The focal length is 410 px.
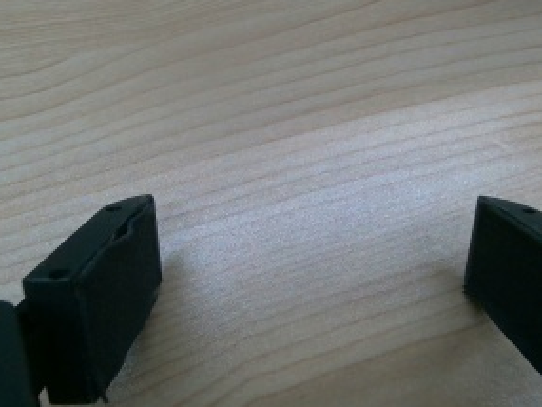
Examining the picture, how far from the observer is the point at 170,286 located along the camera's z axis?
0.10 meters

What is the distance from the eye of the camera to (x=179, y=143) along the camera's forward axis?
0.406 ft

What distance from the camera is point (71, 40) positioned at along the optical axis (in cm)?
14.5

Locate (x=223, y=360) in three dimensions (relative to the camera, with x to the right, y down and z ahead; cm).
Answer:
(-1.1, 3.6, 9.6)

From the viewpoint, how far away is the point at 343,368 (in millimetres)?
95

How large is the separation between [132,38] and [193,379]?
0.378 feet

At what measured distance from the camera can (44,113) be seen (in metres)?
0.13

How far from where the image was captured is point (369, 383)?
9.3 cm

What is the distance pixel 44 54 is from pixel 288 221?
0.345ft

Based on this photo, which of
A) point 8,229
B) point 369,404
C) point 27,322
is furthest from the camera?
point 8,229

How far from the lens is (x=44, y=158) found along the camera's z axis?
122mm

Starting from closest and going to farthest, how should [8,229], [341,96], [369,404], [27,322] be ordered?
1. [27,322]
2. [369,404]
3. [8,229]
4. [341,96]

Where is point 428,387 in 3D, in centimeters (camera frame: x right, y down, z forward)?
(3.5, 4.1, 9.3)

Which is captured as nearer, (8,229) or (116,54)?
(8,229)

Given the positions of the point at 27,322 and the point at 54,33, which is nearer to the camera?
the point at 27,322

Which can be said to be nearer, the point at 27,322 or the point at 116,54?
the point at 27,322

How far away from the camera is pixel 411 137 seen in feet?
0.41

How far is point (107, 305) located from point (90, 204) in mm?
54

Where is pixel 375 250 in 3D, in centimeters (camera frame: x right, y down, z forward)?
(2.7, 1.2, 10.8)

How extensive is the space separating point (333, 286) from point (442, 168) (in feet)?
0.16

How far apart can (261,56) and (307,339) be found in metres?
0.09

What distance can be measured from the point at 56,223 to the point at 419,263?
9.7cm

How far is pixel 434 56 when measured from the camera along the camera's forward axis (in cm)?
14.1
